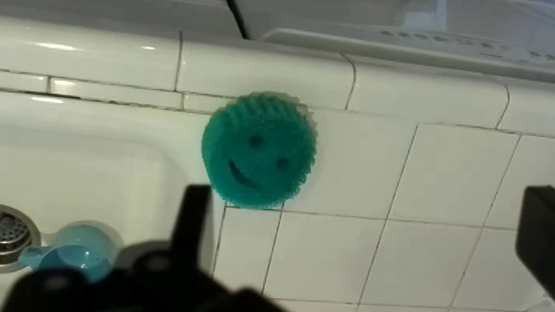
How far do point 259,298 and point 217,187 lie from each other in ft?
1.350

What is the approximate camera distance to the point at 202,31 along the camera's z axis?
507 mm

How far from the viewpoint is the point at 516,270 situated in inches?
26.56

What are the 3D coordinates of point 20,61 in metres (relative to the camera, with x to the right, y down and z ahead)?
(-0.208, -0.076, 0.458)

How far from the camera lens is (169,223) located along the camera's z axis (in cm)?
73.5

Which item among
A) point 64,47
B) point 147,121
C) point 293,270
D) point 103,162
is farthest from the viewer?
point 103,162

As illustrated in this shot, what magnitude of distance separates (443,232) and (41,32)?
443 mm

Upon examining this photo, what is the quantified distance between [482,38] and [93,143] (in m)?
0.485

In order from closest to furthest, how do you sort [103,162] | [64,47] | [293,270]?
[64,47] → [293,270] → [103,162]

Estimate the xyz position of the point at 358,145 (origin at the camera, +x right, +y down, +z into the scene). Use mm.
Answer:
(77, -10, 549)

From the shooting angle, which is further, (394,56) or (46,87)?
(394,56)

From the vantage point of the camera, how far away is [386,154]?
0.561 metres

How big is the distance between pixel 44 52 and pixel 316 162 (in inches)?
10.24

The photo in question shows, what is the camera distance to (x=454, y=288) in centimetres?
67.1

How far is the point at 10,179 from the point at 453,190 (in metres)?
0.535

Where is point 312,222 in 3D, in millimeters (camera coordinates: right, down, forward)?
(35, 67, 587)

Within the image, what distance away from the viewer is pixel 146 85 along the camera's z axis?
486mm

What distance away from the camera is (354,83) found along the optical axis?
514mm

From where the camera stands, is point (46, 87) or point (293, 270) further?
point (293, 270)

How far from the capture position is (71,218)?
764 mm

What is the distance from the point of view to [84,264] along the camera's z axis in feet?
2.468

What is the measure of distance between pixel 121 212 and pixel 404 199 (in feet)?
1.259

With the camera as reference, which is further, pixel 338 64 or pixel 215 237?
pixel 215 237
